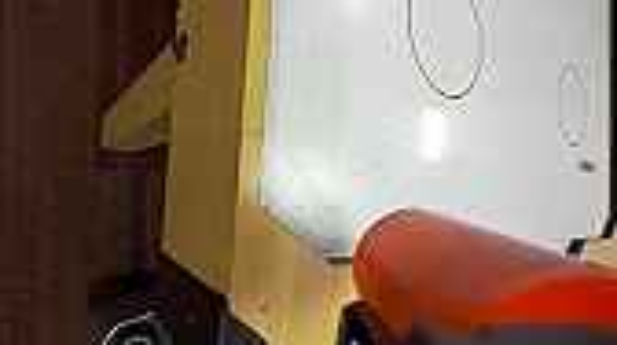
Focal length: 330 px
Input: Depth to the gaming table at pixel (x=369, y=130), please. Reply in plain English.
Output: The gaming table at pixel (x=369, y=130) sits about 25 cm away.
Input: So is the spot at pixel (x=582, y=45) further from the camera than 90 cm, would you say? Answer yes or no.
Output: No.
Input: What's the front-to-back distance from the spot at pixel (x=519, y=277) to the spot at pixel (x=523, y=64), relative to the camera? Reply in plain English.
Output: Around 29 cm, I think.
